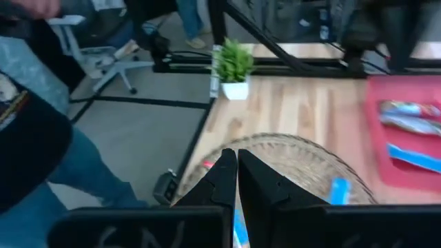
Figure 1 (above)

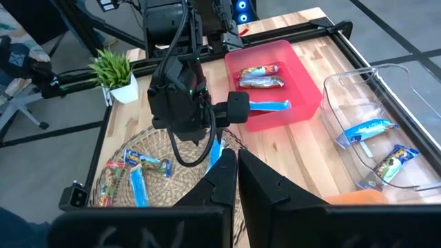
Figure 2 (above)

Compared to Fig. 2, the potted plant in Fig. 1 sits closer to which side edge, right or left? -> right
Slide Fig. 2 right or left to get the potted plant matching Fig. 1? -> right
